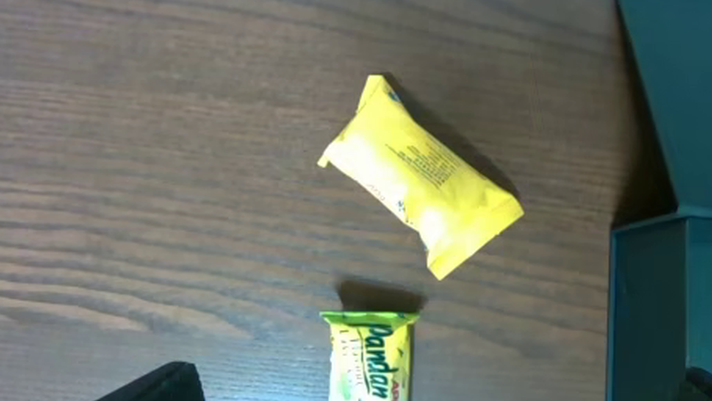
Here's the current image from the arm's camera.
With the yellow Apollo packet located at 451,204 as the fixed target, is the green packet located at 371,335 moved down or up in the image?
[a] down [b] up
b
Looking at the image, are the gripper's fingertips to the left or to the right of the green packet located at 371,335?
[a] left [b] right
b
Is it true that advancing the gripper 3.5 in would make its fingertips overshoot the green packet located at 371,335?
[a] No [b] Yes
a
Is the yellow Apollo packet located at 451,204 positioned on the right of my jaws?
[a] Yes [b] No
a
